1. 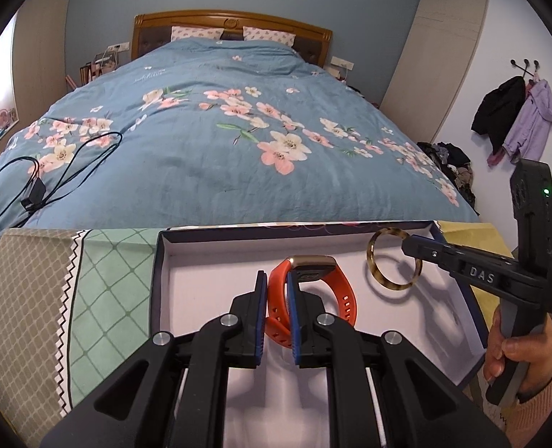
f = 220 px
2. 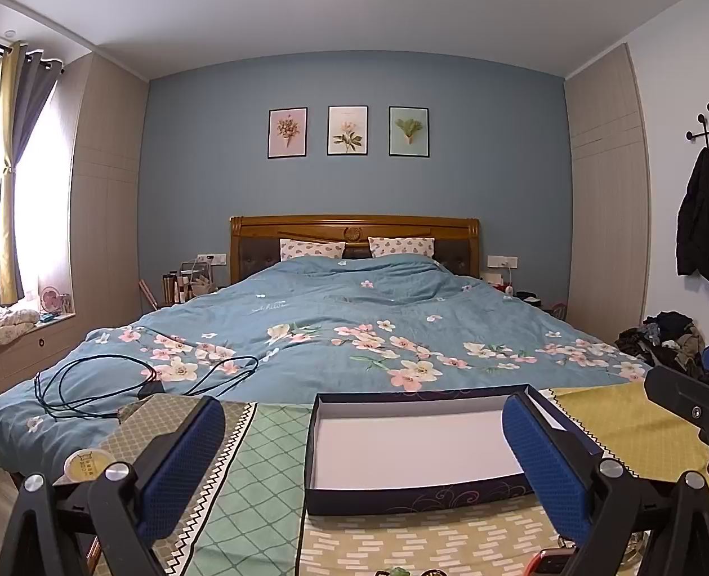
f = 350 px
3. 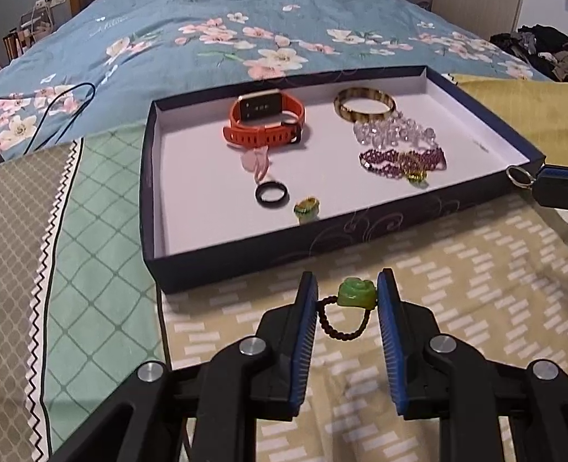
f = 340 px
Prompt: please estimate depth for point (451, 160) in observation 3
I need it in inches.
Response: About 10.1 in from the camera.

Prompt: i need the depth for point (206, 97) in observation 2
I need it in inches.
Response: Around 92.9 in.

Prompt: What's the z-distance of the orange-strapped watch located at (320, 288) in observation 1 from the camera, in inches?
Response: The orange-strapped watch located at (320, 288) in observation 1 sits about 6.9 in away.

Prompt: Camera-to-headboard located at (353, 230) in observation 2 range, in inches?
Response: Roughly 94.2 in.

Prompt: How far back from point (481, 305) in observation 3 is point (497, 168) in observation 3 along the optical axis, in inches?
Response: by 3.1 in

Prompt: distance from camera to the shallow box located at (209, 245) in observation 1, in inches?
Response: Estimated at 6.3 in.

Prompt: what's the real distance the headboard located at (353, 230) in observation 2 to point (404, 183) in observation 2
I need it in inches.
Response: It comes to 20.1 in.

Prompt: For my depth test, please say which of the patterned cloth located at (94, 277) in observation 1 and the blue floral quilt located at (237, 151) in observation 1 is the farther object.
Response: The blue floral quilt, it's more distant.

